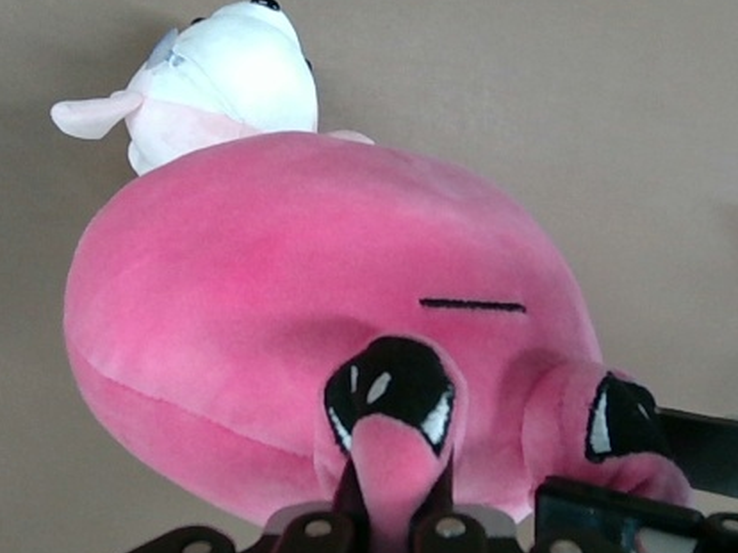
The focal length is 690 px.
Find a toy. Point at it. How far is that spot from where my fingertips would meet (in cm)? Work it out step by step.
Where the fingertips would meet: at (400, 502), depth ≈ 16.4 cm
Toy: at (298, 304), depth ≈ 16.7 cm
Forward = object depth - fingertip depth = 16.7 - 16.4 = 0.3 cm
Right of the fingertips ≈ -2.5 cm
Down from the fingertips ≈ -4.7 cm
Distance = sqrt(forward^2 + right^2 + down^2) = sqrt(0.3^2 + (-2.5)^2 + (-4.7)^2) = 5.3 cm
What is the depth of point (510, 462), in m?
0.17
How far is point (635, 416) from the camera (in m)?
0.16
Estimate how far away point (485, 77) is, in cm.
58.0
